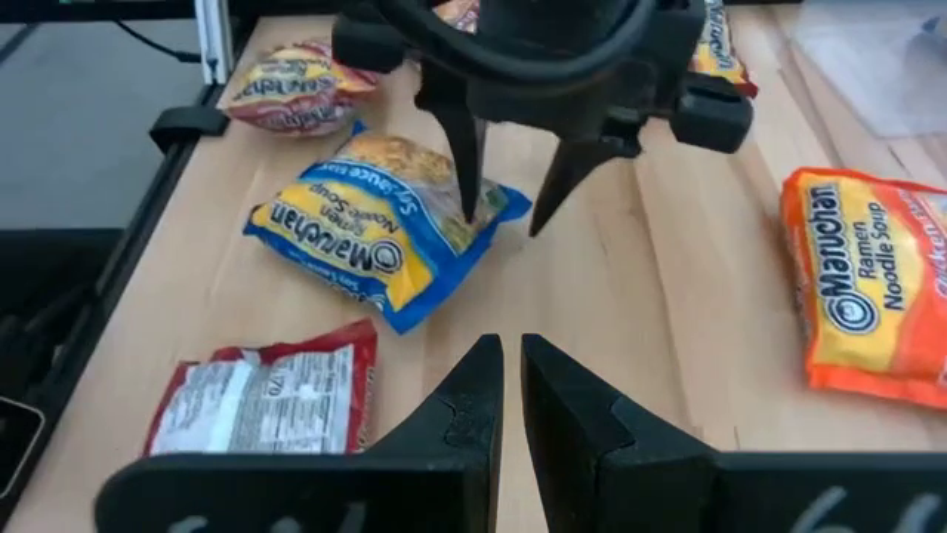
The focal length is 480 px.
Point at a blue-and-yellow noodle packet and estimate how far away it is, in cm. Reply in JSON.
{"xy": [363, 222], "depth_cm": 27.2}
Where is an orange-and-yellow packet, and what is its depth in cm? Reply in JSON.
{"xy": [866, 222], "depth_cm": 26.6}
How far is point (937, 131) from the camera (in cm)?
35.2
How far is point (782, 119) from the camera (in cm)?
36.6
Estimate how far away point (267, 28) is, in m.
0.465
